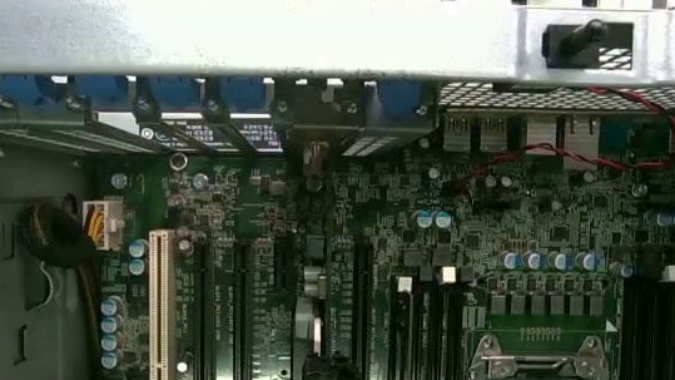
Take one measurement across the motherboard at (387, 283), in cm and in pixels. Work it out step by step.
True span ~ 28.1 cm
Endpoints: (102, 270), (637, 295)
Span in the image = sqrt((637 - 102)**2 + (295 - 270)**2) = 536 px
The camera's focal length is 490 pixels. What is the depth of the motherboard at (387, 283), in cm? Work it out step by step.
Distance = focal length * true span / span in the image = 490 * 28.1 / 536 = 25.7 cm
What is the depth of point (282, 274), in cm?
25.6
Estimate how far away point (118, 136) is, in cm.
18.3
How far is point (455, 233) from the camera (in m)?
0.26
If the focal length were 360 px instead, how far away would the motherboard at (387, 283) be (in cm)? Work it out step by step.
Distance = focal length * true span / span in the image = 360 * 28.1 / 536 = 18.9 cm
